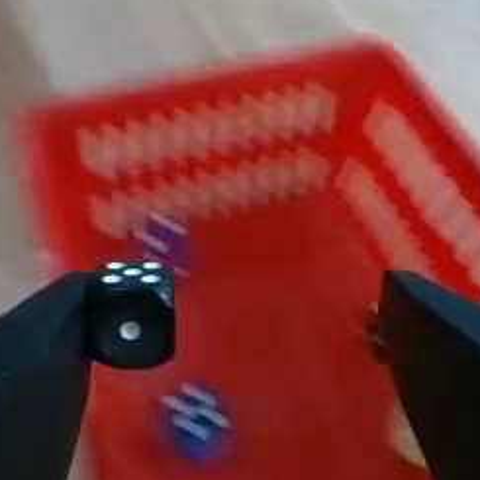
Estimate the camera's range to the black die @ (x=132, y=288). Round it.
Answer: That's 10 cm.
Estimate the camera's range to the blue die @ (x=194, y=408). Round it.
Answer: That's 17 cm.
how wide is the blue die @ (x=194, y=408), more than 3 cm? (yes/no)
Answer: no
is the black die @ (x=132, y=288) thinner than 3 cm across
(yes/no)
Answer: yes
